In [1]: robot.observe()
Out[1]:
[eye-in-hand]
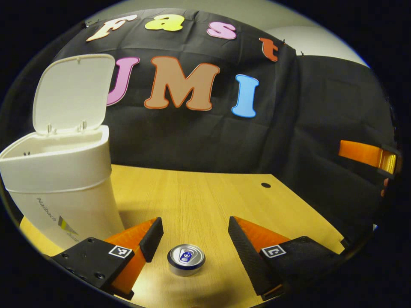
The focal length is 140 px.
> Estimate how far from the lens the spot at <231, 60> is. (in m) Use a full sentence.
The spot at <231, 60> lies at roughly 0.539 m from the camera.
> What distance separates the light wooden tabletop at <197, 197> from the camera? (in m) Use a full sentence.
In this image, the depth of the light wooden tabletop at <197, 197> is roughly 0.463 m.
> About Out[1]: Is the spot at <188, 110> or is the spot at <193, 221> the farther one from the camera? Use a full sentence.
Comparing the spot at <193, 221> and the spot at <188, 110>, the more distant object is the spot at <188, 110>.
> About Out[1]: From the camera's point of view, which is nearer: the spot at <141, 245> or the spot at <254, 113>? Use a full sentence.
Looking at the spot at <141, 245> and the spot at <254, 113>, the camera sits closer to the spot at <141, 245>.
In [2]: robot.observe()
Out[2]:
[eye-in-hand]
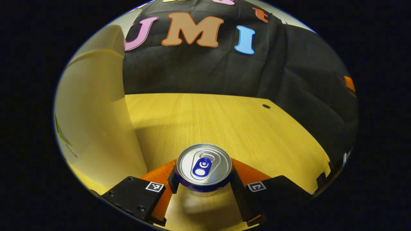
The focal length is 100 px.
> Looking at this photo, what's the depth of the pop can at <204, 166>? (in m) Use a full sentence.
The estimated depth of the pop can at <204, 166> from the camera is 0.098 m.
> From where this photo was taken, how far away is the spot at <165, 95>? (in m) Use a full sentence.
The distance between the lens and the spot at <165, 95> is 0.518 m.
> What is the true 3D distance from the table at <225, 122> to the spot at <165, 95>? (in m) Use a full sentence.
As the crow flies, the table at <225, 122> to the spot at <165, 95> is 0.363 m.
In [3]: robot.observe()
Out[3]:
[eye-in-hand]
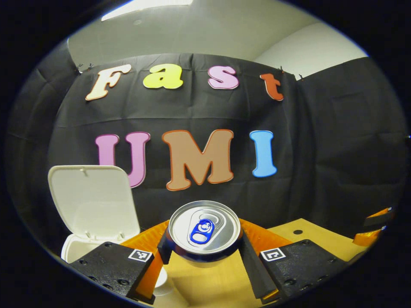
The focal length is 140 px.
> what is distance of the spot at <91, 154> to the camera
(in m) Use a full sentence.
By my estimate, the spot at <91, 154> is 0.508 m from the camera.
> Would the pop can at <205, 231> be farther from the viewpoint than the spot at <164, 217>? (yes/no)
no
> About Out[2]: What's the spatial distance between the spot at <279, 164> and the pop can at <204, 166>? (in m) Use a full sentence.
The straight-line distance between the spot at <279, 164> and the pop can at <204, 166> is 0.241 m.
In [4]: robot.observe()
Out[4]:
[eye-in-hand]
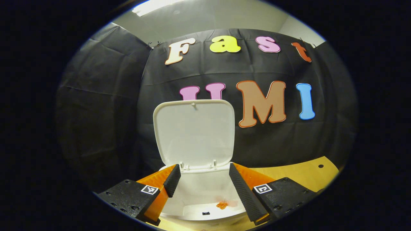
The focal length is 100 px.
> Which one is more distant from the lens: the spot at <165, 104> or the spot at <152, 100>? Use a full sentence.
When the spot at <165, 104> and the spot at <152, 100> are compared by camera distance, the farther is the spot at <152, 100>.
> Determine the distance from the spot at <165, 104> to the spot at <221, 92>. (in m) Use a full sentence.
The distance separating the spot at <165, 104> and the spot at <221, 92> is roughly 0.429 m.
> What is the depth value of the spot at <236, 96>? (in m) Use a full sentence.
The spot at <236, 96> lies at roughly 0.558 m from the camera.
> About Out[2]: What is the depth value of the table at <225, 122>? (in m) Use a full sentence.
The range from the camera to the table at <225, 122> is 0.353 m.
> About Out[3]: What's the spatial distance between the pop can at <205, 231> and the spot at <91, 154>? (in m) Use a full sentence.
The direct distance between the pop can at <205, 231> and the spot at <91, 154> works out to 0.713 m.
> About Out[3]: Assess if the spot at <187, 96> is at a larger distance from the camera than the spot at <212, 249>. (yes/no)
yes
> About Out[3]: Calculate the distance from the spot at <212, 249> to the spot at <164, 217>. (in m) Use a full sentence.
Measured point to point, the spot at <212, 249> and the spot at <164, 217> are 0.587 m apart.
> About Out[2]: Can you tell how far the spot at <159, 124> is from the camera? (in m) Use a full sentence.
The range from the camera to the spot at <159, 124> is 0.306 m.
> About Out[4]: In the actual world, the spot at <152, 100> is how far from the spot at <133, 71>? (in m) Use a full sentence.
The distance from the spot at <152, 100> to the spot at <133, 71> is 0.344 m.
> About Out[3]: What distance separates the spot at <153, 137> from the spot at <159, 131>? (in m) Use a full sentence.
The segment joining the spot at <153, 137> and the spot at <159, 131> has a length of 0.042 m.
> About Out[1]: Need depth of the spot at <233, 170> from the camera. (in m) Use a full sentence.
The distance from the camera to the spot at <233, 170> is 0.801 m.
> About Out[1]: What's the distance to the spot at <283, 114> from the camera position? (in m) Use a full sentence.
Measured from the camera, the spot at <283, 114> is 0.682 m away.
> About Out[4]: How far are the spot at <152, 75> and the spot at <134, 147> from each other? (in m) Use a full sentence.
The Euclidean distance from the spot at <152, 75> to the spot at <134, 147> measures 0.705 m.
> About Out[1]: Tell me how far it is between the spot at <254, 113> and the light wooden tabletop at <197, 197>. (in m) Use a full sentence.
The estimated distance from the light wooden tabletop at <197, 197> to the spot at <254, 113> is 0.568 m.
